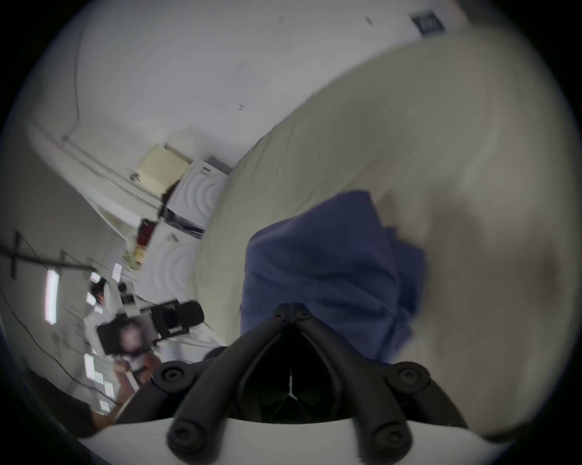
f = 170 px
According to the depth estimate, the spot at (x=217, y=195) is 1334 millimeters from the camera.
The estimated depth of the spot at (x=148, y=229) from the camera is 949 millimeters.
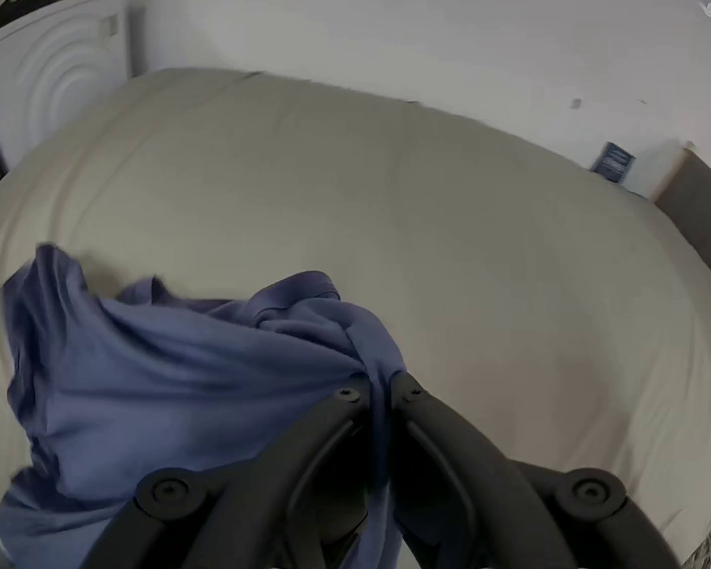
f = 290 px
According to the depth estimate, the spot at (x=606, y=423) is 228 millimeters from the camera.
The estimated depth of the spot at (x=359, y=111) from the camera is 573 millimeters.
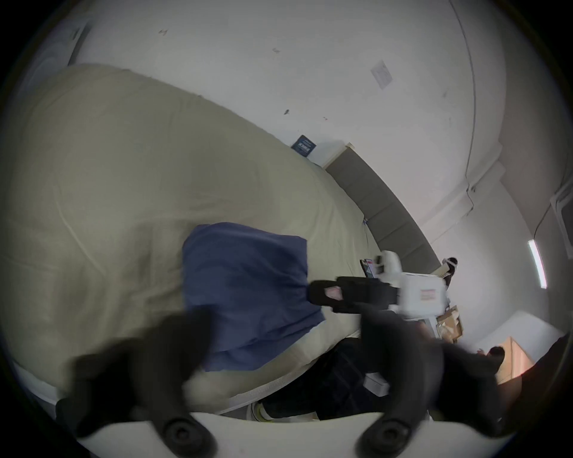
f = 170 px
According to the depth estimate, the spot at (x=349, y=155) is 1239 millimeters from the camera.
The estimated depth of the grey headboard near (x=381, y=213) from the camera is 968 millimeters.
